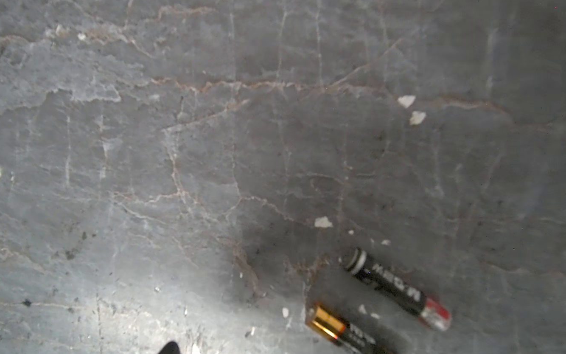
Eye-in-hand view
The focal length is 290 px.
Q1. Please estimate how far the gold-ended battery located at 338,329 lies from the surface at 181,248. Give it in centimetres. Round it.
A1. 7 centimetres

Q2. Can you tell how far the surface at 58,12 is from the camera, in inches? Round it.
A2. 4 inches

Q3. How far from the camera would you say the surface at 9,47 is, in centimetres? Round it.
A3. 11 centimetres

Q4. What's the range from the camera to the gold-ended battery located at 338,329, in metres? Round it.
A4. 0.11 metres

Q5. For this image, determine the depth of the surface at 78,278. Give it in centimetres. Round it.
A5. 12 centimetres

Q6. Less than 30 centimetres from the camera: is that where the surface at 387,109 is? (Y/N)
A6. Y

